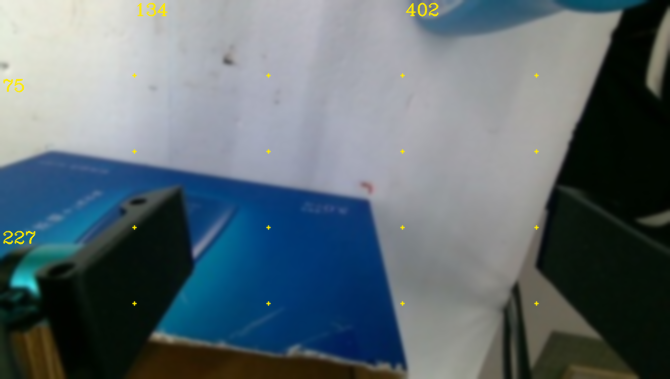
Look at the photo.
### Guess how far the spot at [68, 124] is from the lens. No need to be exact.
27 cm

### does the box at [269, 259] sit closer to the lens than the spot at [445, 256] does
yes

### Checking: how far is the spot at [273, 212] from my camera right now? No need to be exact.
24 cm

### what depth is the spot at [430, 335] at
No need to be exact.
34 cm

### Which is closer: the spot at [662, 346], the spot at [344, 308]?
the spot at [662, 346]

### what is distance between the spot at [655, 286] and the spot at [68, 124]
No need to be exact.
33 cm

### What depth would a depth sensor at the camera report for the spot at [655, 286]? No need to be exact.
7 cm

